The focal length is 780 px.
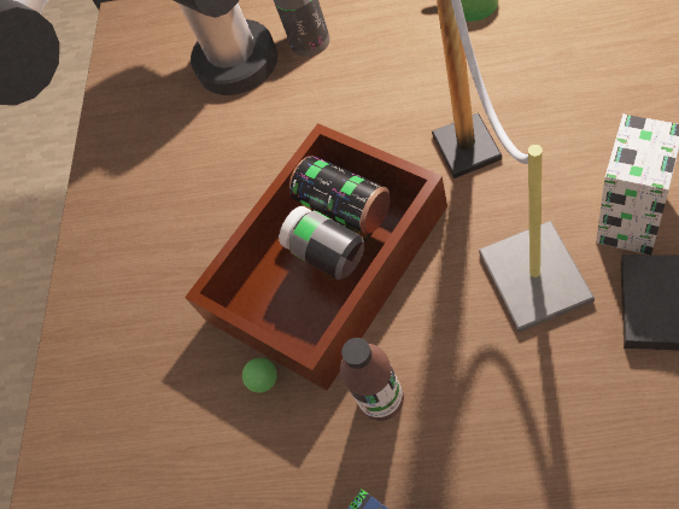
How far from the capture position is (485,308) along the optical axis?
0.98 m

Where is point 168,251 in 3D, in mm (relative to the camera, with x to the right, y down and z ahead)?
(-242, -4, 1131)

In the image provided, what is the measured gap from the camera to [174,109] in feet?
4.13

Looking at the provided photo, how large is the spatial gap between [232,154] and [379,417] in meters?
0.48

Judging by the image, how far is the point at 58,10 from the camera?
95.48 inches

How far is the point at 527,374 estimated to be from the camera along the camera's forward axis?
0.93 metres

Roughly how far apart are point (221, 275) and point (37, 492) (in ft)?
1.13

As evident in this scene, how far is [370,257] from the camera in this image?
1.05 m

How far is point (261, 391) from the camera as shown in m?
0.97

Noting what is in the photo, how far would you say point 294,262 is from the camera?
1074 mm

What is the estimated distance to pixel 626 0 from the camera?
3.848ft

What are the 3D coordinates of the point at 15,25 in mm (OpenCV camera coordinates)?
(-320, -227, 799)

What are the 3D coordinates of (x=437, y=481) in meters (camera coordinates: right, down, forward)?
(0.112, 0.261, 0.896)

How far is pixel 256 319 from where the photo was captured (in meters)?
1.04
